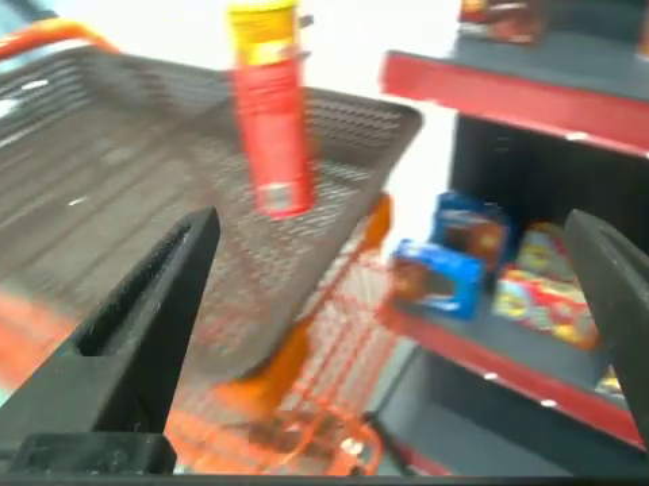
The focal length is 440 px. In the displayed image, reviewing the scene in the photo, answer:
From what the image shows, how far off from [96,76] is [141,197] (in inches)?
9.14

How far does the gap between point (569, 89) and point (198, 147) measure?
422 millimetres

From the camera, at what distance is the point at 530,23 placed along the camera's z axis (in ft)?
1.392

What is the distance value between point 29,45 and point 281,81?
40.8 cm

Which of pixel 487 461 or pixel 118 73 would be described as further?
pixel 487 461

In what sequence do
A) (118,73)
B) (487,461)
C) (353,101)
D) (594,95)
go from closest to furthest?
(594,95) < (353,101) < (118,73) < (487,461)

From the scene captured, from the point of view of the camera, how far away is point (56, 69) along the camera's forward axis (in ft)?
1.985

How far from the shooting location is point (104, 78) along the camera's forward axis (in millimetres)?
620

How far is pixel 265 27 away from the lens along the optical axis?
0.328 m

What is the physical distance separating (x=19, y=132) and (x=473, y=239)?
652 mm

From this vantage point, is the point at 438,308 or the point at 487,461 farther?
the point at 487,461

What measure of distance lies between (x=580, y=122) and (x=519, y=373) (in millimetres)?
410

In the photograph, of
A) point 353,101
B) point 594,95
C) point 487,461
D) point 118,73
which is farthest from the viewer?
point 487,461

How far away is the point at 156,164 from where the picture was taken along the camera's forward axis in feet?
1.821

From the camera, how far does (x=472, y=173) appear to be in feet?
2.438

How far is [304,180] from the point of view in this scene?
431 mm

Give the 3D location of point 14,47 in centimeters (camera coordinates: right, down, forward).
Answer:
(-36.9, -23.3, 55.8)

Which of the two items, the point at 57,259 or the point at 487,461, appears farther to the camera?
the point at 487,461

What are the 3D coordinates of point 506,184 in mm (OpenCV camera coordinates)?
(304, -98, 718)

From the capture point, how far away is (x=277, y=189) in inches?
16.76

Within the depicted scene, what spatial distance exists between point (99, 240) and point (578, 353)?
2.131 feet

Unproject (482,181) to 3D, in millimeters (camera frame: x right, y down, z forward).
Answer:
(270, -105, 740)

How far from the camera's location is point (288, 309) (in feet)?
0.985
